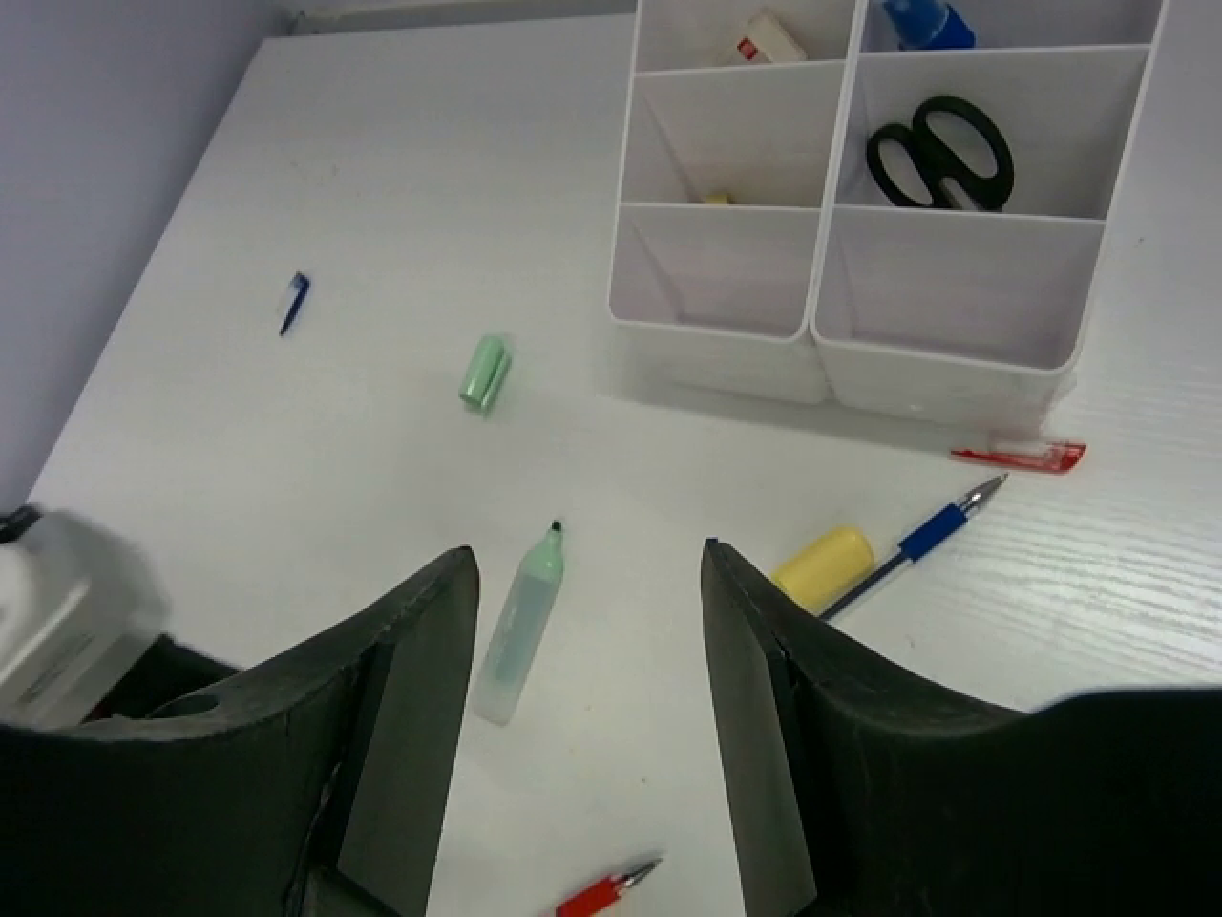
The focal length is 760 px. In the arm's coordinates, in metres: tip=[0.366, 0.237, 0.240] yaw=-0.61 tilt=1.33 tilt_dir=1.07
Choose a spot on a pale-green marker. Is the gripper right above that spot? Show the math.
Pale-green marker: pixel (541, 572)
Where the gripper would land: (803, 693)
Error right in the picture ~ -0.129 m
Error up in the picture ~ 0.069 m
Picture right, in the arm's axes = (cos(yaw), sin(yaw)) = (cos(-0.61), sin(-0.61)) = (0.820, -0.573)
Picture up, in the arm's axes = (-sin(yaw), cos(yaw)) = (0.573, 0.820)
Move = error right * picture right + error up * picture up = -0.129 * (0.820, -0.573) + 0.069 * (0.573, 0.820) = (-0.066, 0.130) m
Goal = tip + move = (0.366, 0.237) + (-0.066, 0.130) = (0.300, 0.367) m
Distance to move = sqrt((-0.066)**2 + 0.130**2) = 0.146 m
Lined up (within 0.02 m)? 0.146 >= 0.02, so no
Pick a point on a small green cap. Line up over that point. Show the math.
Small green cap: pixel (489, 363)
Where the gripper would land: (803, 693)
Error right in the picture ~ -0.153 m
Error up in the picture ~ 0.189 m
Picture right, in the arm's axes = (cos(yaw), sin(yaw)) = (cos(-0.61), sin(-0.61)) = (0.820, -0.573)
Picture up, in the arm's axes = (-sin(yaw), cos(yaw)) = (0.573, 0.820)
Move = error right * picture right + error up * picture up = -0.153 * (0.820, -0.573) + 0.189 * (0.573, 0.820) = (-0.017, 0.243) m
Goal = tip + move = (0.366, 0.237) + (-0.017, 0.243) = (0.349, 0.480) m
Distance to move = sqrt((-0.017)**2 + 0.243**2) = 0.244 m
Already lined up (within 0.02 m)? 0.244 >= 0.02, so no
